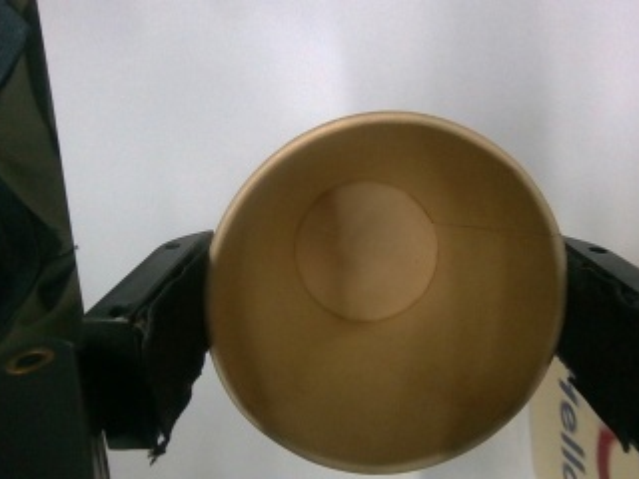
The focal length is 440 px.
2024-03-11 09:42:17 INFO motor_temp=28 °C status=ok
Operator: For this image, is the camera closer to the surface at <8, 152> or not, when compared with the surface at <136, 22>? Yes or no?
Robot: No.
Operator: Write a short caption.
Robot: A gripper holds an empty tan cup above a white surface.
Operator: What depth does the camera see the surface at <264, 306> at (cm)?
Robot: 11.2 cm.
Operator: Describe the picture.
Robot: A robot gripper's two black jaws hold an empty tan cup, seen from above over a white surface, with part of a printed item at the lower right.
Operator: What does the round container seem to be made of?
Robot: Paper or thin cardboard
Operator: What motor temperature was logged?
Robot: The logged motor temperature was 28 °C.
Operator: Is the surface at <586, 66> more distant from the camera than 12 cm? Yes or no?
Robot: Yes.
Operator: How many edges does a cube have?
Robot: A cube has 12 edges.
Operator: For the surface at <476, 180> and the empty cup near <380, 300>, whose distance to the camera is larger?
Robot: The empty cup near <380, 300>.
